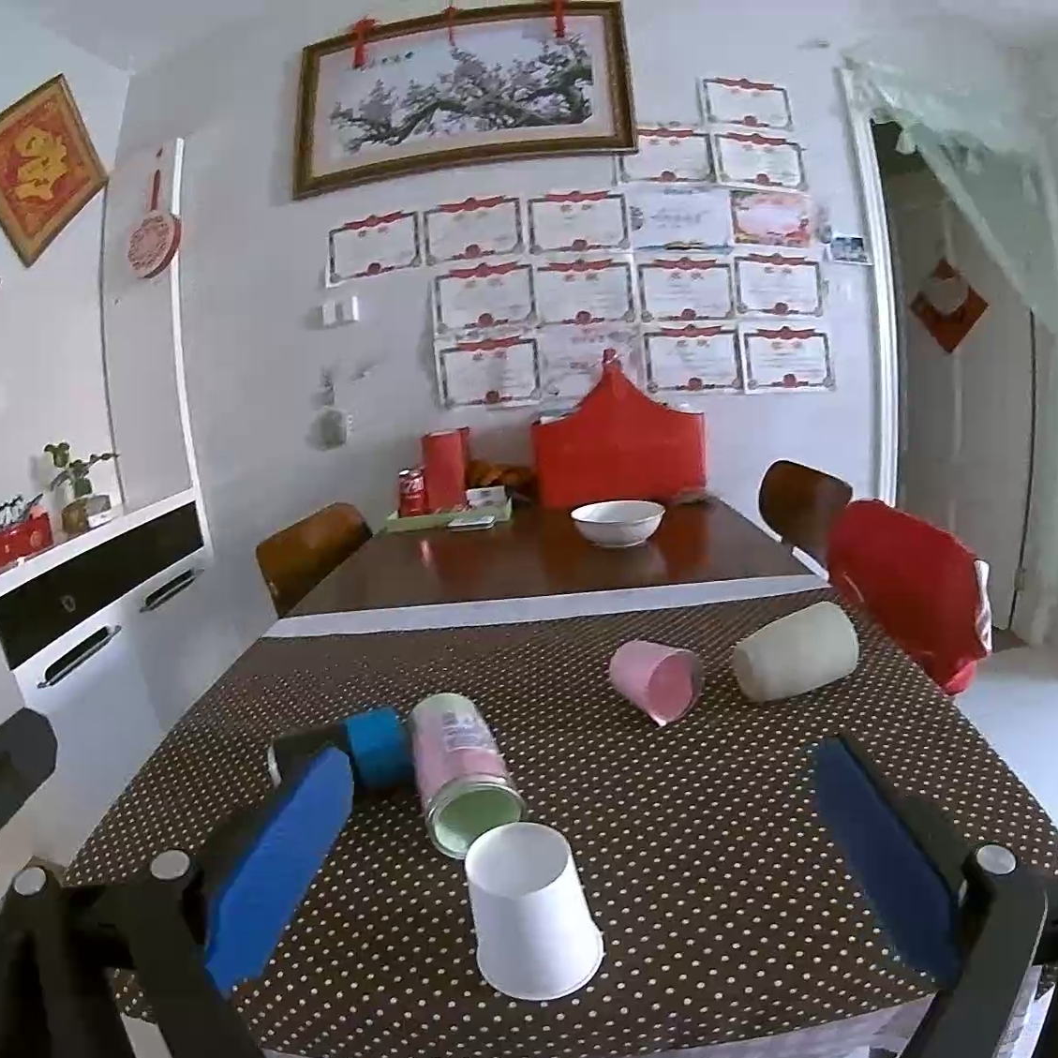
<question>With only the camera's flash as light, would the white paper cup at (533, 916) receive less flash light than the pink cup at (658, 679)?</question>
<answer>No</answer>
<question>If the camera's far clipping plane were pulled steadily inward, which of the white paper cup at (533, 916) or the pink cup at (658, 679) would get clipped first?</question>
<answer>The pink cup</answer>
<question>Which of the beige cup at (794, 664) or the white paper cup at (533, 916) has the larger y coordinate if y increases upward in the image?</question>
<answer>The beige cup</answer>
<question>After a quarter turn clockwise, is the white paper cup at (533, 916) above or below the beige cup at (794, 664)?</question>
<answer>Above</answer>
